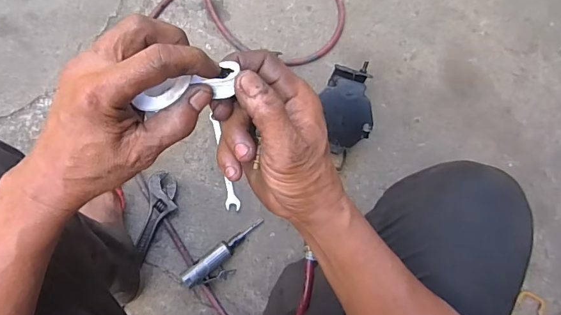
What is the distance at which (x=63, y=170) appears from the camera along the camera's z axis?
0.247m

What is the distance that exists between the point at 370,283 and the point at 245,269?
478 millimetres

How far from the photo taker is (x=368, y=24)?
86.3 cm

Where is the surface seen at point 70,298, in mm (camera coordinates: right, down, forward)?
(-184, 123, 348)

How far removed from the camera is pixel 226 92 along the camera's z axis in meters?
0.273

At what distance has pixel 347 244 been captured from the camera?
1.033 ft

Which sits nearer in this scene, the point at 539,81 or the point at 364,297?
the point at 364,297

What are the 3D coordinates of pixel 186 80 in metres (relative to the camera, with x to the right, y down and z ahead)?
(-0.062, -0.050, 0.263)

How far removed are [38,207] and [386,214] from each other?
1.055ft

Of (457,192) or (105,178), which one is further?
(457,192)

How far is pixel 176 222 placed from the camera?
757mm

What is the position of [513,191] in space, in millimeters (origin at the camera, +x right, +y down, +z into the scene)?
(222, 32, 413)

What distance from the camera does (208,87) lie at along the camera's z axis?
0.264m

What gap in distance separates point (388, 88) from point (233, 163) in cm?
62.4

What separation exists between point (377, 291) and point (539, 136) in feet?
2.351

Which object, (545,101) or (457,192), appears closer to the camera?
(457,192)

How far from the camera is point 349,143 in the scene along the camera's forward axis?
74.9 centimetres

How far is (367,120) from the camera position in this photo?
29.06 inches

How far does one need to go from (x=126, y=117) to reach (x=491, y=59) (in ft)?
2.766

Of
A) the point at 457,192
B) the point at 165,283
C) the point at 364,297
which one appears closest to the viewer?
the point at 364,297

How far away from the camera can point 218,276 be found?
0.749 meters

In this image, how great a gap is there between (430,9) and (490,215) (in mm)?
620

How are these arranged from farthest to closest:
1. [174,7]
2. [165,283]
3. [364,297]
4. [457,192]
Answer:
[174,7], [165,283], [457,192], [364,297]
